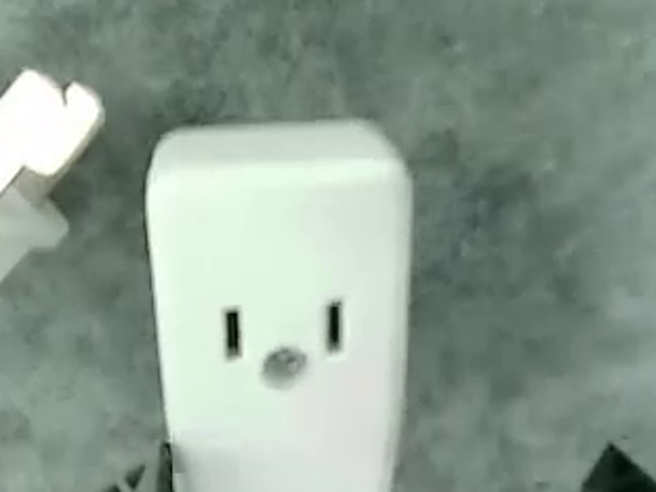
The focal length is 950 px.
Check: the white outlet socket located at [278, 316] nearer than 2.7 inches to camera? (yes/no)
No.

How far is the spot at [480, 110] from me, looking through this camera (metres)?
About 0.14 metres.

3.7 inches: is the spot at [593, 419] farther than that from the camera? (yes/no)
Yes.

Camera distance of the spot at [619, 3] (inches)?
About 5 inches.

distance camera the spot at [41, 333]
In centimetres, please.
About 13 centimetres.

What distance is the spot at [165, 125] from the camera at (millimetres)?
About 128 millimetres.

